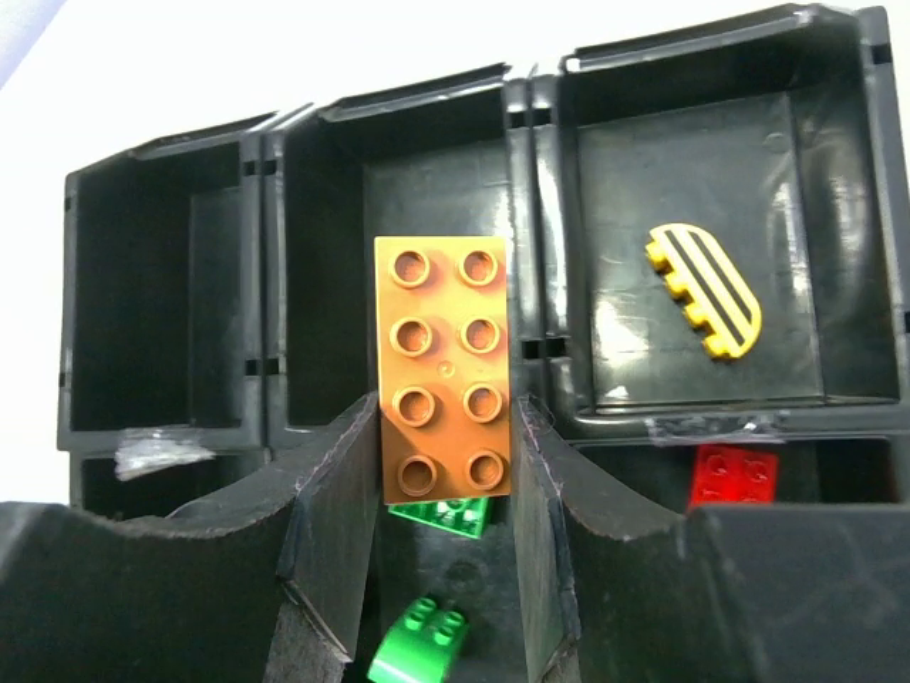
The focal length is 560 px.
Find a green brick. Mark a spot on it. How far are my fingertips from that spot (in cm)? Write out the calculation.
Where the fingertips would meet: at (446, 407), depth ≈ 14.9 cm
Green brick: at (462, 515), depth ≈ 27.4 cm
Forward = object depth - fingertip depth = 27.4 - 14.9 = 12.5 cm
Right of the fingertips ≈ 0.3 cm
Down from the fingertips ≈ 6.9 cm
Distance = √(forward² + right² + down²) = √(12.5² + 0.3² + 6.9²) = 14.3 cm
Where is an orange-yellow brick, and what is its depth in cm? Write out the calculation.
Location: (441, 285)
Edges: (440, 238), (447, 499)
Apparent size = √((447 - 440)² + (499 - 238)²) = 261 px
Actual size ≈ 6.2 cm
Distance from the camera = focal length · actual size / apparent size = 560 · 6.2 / 261 = 13.3 cm
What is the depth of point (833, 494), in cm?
22.4
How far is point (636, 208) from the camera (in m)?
0.271
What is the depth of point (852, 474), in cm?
20.5
